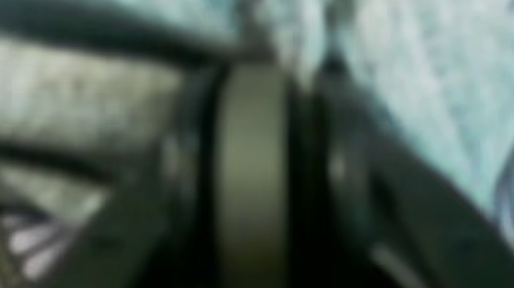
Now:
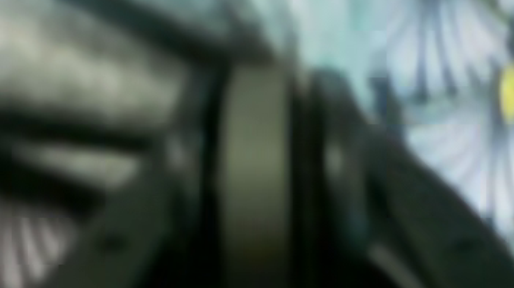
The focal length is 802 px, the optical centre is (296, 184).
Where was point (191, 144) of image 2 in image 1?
on the gripper
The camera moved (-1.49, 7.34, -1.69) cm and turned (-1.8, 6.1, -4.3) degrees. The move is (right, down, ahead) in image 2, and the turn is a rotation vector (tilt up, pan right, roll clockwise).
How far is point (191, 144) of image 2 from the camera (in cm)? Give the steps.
Same point in image 1: it moves with the camera, so can't triangulate
Depth by eye ≈ 9.7 cm
